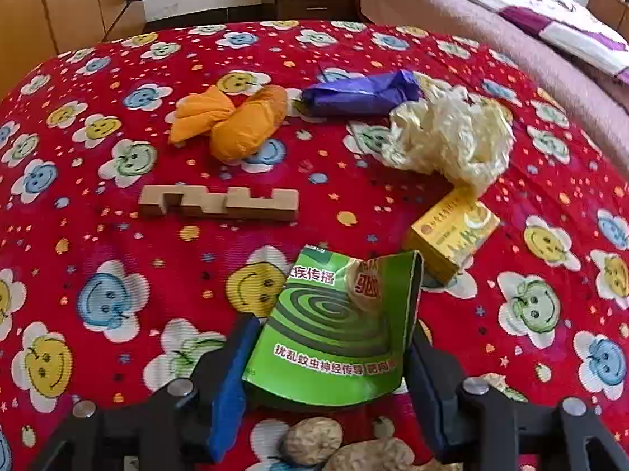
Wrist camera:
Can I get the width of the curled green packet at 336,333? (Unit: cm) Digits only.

4.6

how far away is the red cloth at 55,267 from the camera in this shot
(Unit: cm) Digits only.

12.7

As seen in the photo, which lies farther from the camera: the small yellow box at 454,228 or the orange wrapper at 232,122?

orange wrapper

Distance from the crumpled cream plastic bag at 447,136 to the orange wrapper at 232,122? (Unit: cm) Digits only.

10.7

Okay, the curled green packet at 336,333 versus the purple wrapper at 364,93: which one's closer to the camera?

curled green packet

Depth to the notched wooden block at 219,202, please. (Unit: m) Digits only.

0.154

